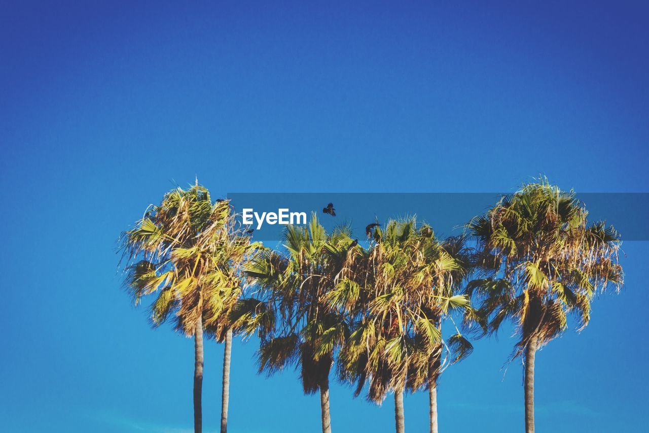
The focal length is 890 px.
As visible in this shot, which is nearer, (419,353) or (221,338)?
(419,353)

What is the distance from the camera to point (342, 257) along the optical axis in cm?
2778

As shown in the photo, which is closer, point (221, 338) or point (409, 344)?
point (409, 344)

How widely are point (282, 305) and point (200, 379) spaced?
4.21m

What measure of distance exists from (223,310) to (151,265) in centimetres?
285

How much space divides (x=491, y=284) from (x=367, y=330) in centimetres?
402

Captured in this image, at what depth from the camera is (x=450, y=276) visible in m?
26.8

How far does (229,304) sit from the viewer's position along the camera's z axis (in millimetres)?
29734

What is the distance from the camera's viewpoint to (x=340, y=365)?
26.5 m

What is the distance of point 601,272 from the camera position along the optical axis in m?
26.3

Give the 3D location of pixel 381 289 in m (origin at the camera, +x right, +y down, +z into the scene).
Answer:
(1.70, 2.19, 26.72)

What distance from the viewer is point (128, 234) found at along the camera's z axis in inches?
1161

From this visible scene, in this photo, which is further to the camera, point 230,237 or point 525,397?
point 230,237

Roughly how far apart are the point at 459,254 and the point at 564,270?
3.36 meters

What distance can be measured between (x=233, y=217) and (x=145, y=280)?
12.0 ft

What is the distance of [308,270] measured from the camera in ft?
92.0

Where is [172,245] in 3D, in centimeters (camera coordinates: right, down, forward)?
(-506, 96, 2952)

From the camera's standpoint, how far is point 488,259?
27.3m

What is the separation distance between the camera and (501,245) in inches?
1051

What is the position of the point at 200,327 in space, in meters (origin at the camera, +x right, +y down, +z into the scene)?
(-4.17, 3.70, 29.77)

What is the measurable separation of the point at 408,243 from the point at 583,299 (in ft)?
17.6
